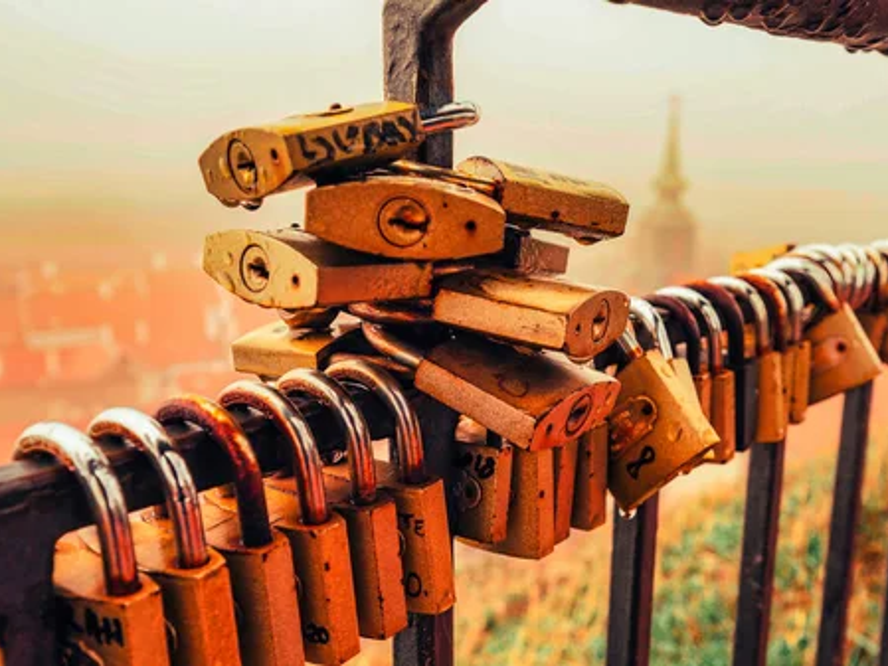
[request] Depth reading at the padlock located at (319, 147)? Round it. Answer in a sentence.
[reply] The depth of the padlock located at (319, 147) is 27 cm.
